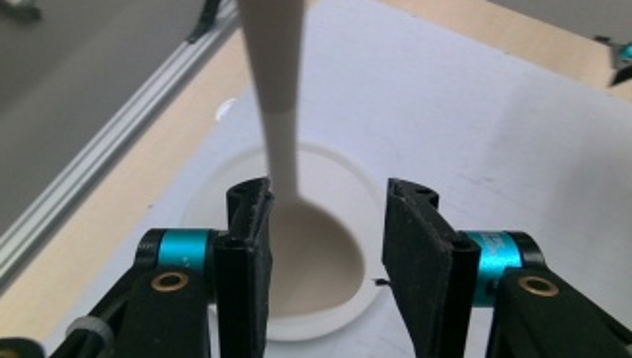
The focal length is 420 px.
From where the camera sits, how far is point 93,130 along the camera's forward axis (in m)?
1.193

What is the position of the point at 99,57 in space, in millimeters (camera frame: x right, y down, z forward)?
(-702, -396, 1317)

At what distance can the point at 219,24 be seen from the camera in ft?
4.646

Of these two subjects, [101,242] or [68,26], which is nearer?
[101,242]

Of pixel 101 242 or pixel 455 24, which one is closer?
pixel 101 242

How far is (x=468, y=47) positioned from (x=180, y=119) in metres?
0.369

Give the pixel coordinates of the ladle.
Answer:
(317, 256)

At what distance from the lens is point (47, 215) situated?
3.514 ft

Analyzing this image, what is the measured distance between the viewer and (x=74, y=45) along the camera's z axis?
4.372ft

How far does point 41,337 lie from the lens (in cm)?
35.6

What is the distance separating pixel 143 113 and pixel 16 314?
94.7 centimetres

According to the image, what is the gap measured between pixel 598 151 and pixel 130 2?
1471 mm

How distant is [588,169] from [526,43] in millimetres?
194

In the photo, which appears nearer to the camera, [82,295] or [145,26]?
[82,295]

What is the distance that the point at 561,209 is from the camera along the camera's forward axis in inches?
17.69

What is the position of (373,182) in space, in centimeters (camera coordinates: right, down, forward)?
(5.9, 0.4, 43.9)

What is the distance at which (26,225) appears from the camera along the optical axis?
1.053m

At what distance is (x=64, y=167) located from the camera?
3.724ft
